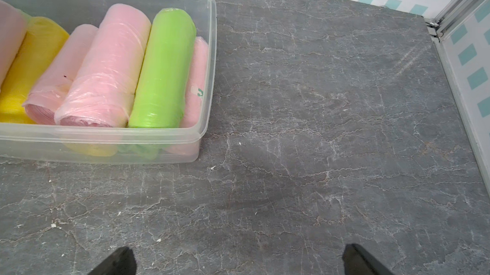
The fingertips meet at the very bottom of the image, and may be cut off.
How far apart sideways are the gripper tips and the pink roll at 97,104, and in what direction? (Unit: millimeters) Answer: 124 millimeters to the left.
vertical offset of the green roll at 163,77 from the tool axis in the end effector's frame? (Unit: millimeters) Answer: 45 millimeters up.
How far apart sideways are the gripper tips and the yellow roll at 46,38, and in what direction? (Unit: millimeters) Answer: 239 millimeters to the left.
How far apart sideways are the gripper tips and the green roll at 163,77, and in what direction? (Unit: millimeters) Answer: 76 millimeters to the left.
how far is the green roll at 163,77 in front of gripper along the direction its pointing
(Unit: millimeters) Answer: 157 millimeters.
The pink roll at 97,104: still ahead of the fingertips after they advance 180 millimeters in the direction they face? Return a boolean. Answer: False
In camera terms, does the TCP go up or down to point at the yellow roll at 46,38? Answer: Up.
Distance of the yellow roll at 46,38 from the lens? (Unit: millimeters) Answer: 267 millimeters.
